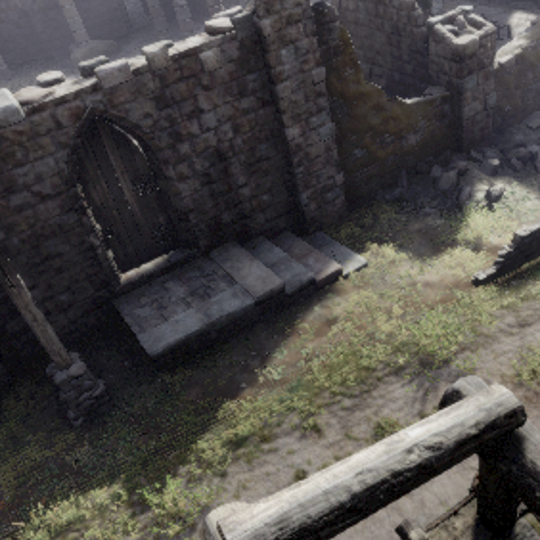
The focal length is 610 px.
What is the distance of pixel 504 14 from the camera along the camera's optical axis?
77.6 ft

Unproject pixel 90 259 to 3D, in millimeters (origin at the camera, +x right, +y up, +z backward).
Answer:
(-3699, 255, -14096)

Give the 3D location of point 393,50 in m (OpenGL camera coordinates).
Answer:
(3.98, 6.99, -18.86)

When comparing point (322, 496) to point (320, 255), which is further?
point (320, 255)

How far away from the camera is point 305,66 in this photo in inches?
546

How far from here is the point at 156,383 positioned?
13.3m

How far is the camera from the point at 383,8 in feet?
60.0

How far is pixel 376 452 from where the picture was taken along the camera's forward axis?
435cm

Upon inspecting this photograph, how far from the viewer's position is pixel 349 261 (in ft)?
48.8

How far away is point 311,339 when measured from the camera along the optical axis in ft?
43.7

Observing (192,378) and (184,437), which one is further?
(192,378)

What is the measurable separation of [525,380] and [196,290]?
744 cm

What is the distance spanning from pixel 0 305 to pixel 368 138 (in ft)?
30.6

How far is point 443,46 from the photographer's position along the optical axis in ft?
53.2

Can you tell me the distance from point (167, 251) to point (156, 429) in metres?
4.55

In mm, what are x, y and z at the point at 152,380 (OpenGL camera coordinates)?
(-2296, -2248, -13384)

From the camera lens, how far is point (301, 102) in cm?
1426

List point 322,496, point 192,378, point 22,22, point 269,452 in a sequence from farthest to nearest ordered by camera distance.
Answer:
point 22,22 > point 192,378 > point 269,452 > point 322,496

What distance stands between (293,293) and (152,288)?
330cm

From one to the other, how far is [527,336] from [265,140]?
7451mm

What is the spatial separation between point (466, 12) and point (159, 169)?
9.69 meters

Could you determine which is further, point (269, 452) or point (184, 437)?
point (184, 437)

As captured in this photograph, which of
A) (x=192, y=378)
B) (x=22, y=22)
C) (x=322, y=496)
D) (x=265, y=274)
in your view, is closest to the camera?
(x=322, y=496)
